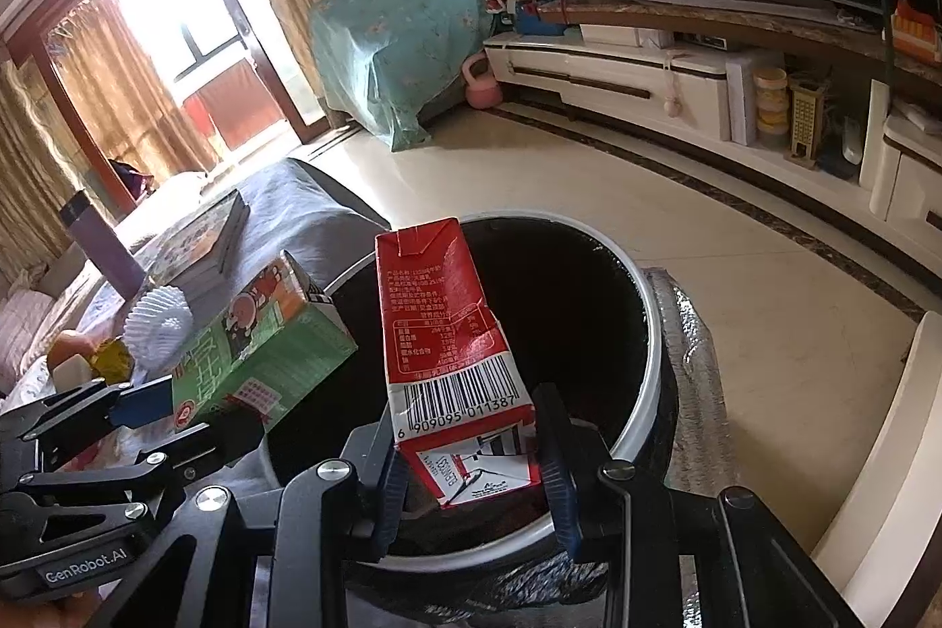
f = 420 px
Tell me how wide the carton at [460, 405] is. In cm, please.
3.0 centimeters

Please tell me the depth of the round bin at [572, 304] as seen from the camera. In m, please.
0.209 meters

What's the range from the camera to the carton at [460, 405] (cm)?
8.7 centimeters

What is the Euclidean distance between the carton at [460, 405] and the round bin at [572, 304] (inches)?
5.3 inches

